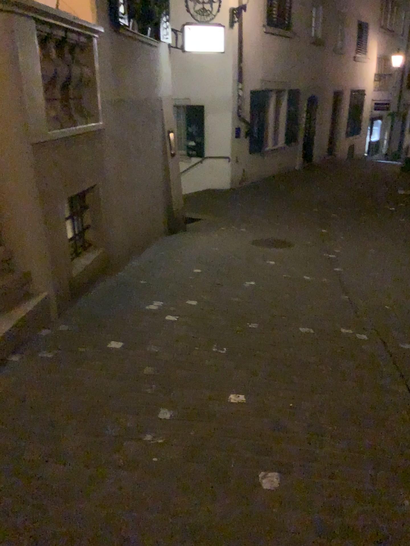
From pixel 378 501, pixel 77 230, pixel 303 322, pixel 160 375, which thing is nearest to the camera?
pixel 378 501

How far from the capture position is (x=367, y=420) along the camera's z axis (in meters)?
2.47

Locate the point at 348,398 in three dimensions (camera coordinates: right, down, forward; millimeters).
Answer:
(854, 783, 2680)

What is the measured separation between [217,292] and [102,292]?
1130mm

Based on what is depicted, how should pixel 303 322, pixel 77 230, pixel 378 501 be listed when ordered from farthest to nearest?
1. pixel 77 230
2. pixel 303 322
3. pixel 378 501

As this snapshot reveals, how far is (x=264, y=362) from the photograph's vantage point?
3102 mm

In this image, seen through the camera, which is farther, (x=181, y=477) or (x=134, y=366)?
(x=134, y=366)

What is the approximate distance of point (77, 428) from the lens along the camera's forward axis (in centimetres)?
227

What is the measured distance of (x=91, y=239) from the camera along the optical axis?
473 centimetres

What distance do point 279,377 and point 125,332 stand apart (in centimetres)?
123

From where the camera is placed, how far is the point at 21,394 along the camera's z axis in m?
2.56

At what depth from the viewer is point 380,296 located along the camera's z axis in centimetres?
459

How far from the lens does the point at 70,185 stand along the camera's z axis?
395 centimetres

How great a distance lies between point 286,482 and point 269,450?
22 cm

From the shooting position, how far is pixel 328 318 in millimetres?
3992

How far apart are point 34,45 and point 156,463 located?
9.37 ft

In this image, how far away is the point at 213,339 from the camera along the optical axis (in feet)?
11.2

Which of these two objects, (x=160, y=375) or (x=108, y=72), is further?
(x=108, y=72)

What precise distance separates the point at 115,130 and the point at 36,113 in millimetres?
1810

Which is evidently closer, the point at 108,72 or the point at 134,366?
the point at 134,366

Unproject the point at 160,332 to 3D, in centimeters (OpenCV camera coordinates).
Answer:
(-34, 51, 349)

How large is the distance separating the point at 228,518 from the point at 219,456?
0.36 m

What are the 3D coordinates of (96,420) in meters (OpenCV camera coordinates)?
(-0.56, 0.80, 2.35)
